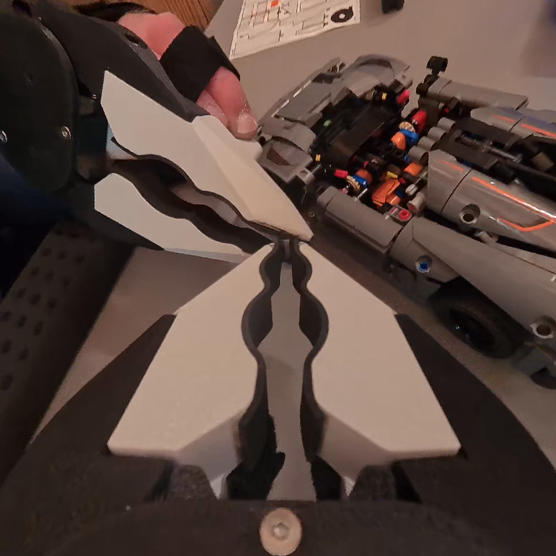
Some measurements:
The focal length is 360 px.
The camera is separated from the point at x=347, y=244 by 23.4 cm.
The camera is separated from the point at x=238, y=206 by 14.7 cm.
The camera is separated from the point at x=27, y=232 by 38.4 cm.
The camera is separated from the point at x=269, y=336 by 24.5 cm.
